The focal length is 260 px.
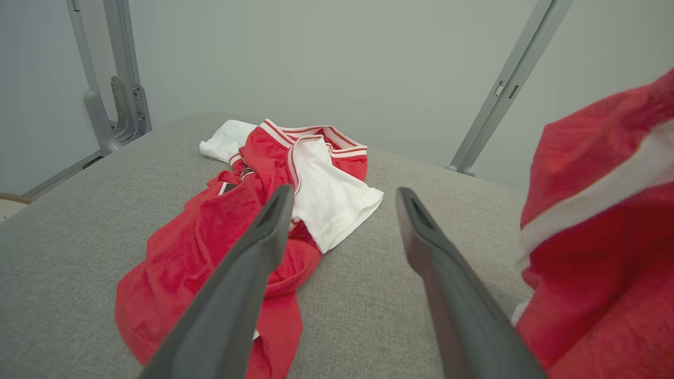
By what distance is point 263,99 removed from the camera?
2.322ft

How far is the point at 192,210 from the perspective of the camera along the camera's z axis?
208 mm

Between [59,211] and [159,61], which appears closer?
[59,211]

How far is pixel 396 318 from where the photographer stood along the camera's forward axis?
0.207m

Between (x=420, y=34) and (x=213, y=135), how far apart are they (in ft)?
1.654

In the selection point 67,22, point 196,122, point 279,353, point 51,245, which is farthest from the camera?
point 67,22

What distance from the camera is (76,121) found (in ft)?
1.975

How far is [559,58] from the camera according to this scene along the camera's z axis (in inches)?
22.67

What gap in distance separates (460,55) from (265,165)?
1.858 ft

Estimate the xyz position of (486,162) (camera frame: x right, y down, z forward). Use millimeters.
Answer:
(443, -55, 743)

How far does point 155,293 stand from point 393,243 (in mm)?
206

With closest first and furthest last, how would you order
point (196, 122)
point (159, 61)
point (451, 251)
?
point (451, 251), point (196, 122), point (159, 61)

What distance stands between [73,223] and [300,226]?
206 mm

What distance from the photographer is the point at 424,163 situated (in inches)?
17.91

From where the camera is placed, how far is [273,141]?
0.328 metres

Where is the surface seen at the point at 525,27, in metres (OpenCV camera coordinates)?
(0.422, -0.344, 0.548)

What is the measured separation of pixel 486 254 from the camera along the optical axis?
0.936 feet

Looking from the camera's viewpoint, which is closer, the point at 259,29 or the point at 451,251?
the point at 451,251

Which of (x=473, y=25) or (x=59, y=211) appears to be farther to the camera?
(x=473, y=25)

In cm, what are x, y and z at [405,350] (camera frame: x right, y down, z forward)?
(5.3, 12.8, 19.0)

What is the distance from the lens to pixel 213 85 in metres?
0.700

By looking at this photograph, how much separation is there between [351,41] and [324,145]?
0.409 meters

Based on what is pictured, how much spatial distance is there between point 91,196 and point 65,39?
54.6 centimetres
